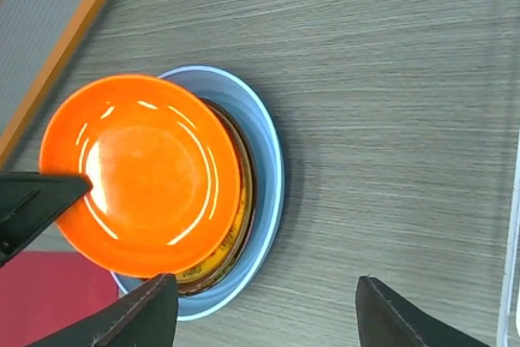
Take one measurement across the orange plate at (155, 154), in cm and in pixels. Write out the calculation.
Real size ≈ 14.7 cm
Edges: (110, 77), (173, 271)
Size in the image = sqrt((173 - 110)^2 + (271 - 77)^2) = 204 px
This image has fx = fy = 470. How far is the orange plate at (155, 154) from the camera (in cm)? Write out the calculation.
Distance = focal length * real size / size in the image = 470 * 14.7 / 204 = 33.9 cm
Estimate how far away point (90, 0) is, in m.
0.443
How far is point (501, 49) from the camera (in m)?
0.271
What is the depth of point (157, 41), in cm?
42.5
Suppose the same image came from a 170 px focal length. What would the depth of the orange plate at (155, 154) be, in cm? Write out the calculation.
Distance = focal length * real size / size in the image = 170 * 14.7 / 204 = 12.2 cm
